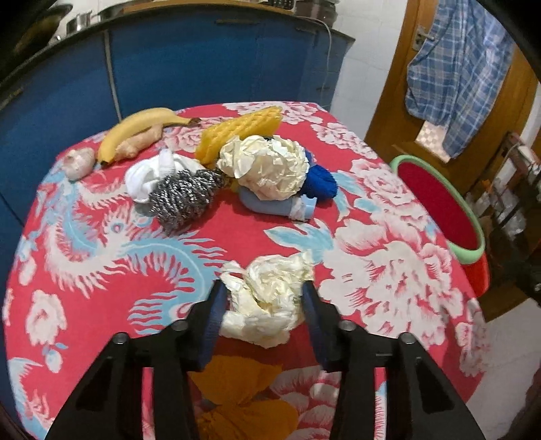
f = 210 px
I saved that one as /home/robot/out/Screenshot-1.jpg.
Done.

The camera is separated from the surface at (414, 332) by 13.1 centimetres.
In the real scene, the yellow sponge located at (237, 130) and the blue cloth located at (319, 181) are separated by 8.7 centimetres, point to point.
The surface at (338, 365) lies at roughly 6.4 centimetres from the camera.
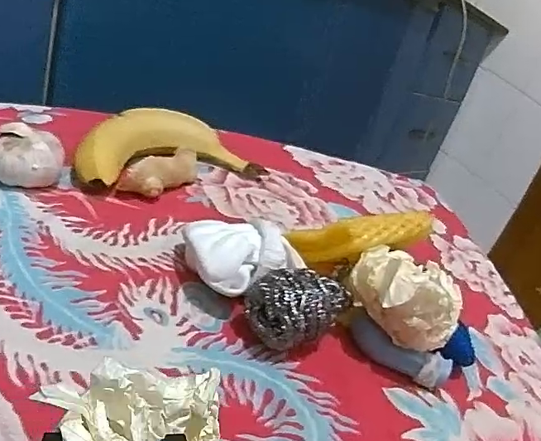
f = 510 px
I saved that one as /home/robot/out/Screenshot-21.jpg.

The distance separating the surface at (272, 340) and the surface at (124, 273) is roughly 9.5 centimetres.
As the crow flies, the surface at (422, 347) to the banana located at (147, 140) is 25.5 centimetres.
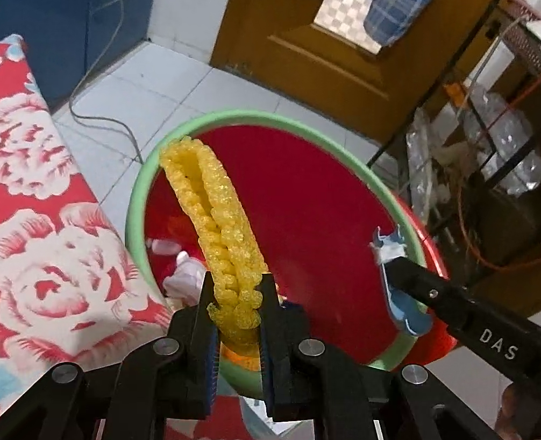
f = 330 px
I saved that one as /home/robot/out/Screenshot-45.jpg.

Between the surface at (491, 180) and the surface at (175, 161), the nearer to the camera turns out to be the surface at (175, 161).
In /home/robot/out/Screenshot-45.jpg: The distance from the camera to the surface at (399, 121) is 118.7 centimetres.
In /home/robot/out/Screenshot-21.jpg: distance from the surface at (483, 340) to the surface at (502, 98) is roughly 120.9 centimetres
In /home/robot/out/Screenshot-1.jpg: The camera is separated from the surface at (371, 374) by 4.9 centimetres.
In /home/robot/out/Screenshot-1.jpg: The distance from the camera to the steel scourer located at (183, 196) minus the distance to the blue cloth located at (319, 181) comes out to -3.7 centimetres.
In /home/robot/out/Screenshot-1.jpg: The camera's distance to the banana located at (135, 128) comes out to 23.7 centimetres.
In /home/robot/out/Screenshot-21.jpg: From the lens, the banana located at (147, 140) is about 39.6 centimetres away.
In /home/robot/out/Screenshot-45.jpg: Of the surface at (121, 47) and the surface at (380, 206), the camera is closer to the surface at (380, 206).
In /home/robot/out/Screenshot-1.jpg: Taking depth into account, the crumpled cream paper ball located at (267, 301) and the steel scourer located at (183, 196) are 9.7 centimetres apart.
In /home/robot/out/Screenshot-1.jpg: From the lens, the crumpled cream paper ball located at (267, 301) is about 11.4 centimetres away.
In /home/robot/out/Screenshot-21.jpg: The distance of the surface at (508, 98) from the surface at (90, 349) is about 144.5 centimetres.
